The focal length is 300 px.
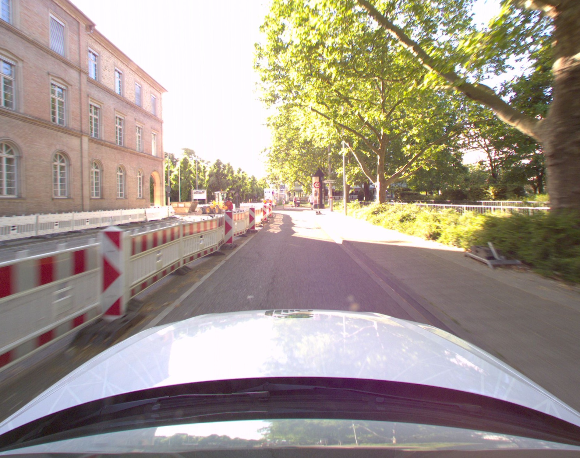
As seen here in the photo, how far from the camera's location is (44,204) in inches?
627

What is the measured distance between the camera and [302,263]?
289 inches

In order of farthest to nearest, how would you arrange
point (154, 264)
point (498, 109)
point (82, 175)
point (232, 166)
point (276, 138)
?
point (232, 166) → point (276, 138) → point (82, 175) → point (498, 109) → point (154, 264)

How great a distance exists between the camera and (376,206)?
1684 cm

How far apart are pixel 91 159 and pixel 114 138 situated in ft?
11.0

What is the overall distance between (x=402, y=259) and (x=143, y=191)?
86.5 ft

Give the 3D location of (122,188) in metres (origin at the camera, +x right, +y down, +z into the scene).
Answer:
(-13.96, -3.32, 24.11)

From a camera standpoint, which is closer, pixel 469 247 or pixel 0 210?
pixel 469 247

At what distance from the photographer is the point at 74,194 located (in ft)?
59.0

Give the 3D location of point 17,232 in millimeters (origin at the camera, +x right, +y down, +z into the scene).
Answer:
(-11381, 136, 12219)

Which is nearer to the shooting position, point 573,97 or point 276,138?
point 573,97

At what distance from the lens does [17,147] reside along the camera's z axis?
14100 mm

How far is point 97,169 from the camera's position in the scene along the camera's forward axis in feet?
68.7

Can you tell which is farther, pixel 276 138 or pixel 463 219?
pixel 276 138

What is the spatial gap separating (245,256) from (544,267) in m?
6.31

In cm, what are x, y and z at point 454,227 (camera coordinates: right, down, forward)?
(462, -7, 844)

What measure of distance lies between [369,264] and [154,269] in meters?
4.48

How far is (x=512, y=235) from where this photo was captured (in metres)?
5.73

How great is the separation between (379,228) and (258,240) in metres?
5.48

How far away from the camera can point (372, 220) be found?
15443mm

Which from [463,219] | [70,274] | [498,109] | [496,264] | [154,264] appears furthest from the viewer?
[463,219]

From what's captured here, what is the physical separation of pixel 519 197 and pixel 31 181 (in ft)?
66.6

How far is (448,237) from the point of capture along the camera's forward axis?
809 cm
